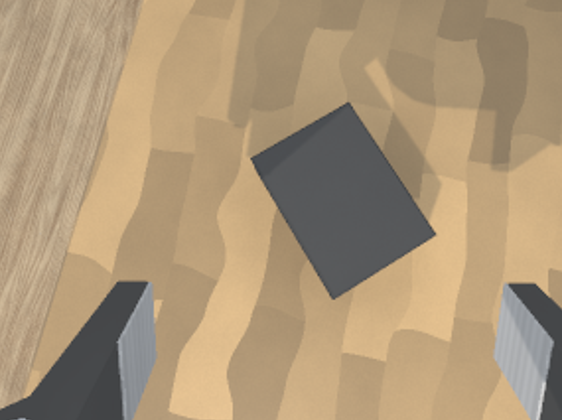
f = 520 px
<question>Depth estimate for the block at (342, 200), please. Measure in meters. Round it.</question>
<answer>about 0.17 meters</answer>
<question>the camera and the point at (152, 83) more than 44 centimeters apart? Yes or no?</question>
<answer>no</answer>
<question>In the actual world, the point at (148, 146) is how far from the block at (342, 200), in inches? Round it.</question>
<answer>about 3 inches</answer>
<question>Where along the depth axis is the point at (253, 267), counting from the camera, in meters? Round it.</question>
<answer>about 0.19 meters</answer>
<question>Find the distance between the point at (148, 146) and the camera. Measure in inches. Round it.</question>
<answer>about 8 inches</answer>
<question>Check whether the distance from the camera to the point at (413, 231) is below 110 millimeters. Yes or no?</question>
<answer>no</answer>
